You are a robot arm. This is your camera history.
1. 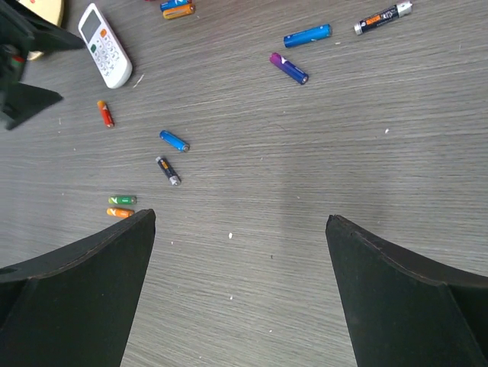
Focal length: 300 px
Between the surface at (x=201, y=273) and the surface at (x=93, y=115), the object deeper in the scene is the surface at (x=93, y=115).
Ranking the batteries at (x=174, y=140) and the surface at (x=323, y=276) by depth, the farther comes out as the batteries at (x=174, y=140).
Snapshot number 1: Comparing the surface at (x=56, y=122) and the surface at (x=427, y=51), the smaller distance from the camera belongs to the surface at (x=427, y=51).
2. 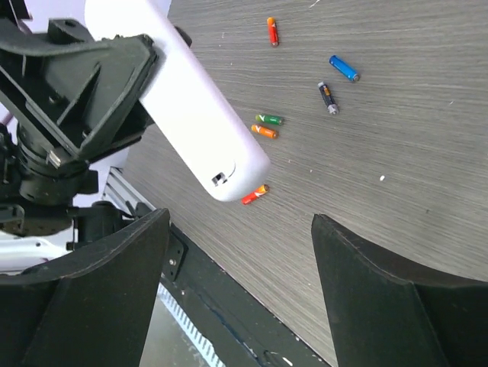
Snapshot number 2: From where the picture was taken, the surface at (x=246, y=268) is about 390 mm away.
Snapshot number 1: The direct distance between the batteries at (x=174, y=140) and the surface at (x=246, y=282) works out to 173 mm.
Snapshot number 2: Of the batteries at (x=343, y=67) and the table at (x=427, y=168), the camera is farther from the batteries.
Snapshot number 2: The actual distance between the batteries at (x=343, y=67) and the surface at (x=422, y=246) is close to 194 mm.
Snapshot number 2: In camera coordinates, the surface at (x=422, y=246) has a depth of 250 mm.
